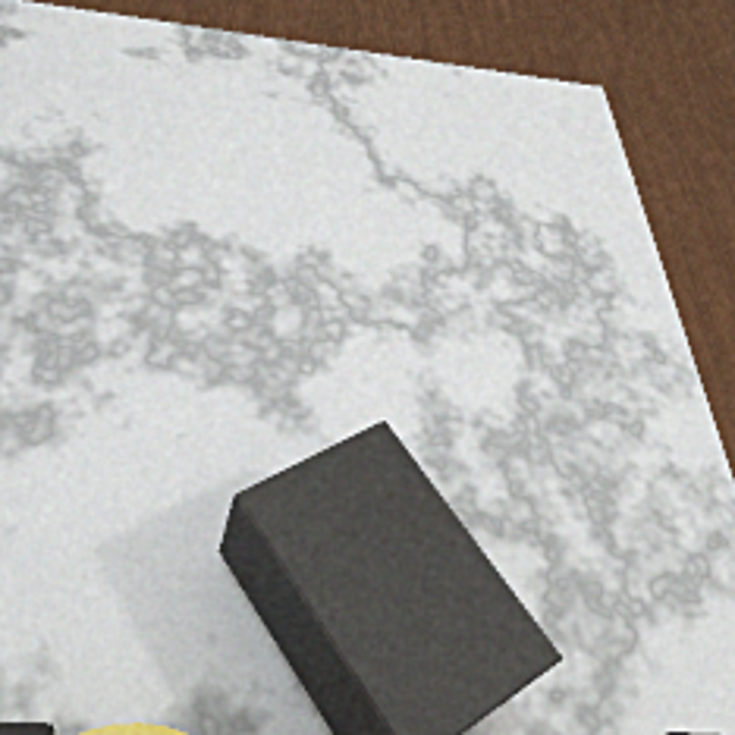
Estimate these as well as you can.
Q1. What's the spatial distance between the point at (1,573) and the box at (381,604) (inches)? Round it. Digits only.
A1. 4

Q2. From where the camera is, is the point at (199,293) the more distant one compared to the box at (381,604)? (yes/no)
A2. Yes

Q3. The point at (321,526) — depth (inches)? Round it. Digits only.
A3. 8

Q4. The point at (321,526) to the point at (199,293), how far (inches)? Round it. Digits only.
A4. 4

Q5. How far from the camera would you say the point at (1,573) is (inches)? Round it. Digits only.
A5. 8

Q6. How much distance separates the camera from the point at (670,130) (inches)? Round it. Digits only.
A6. 64

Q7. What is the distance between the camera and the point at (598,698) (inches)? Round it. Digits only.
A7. 9

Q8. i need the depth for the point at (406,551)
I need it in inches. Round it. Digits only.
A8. 8

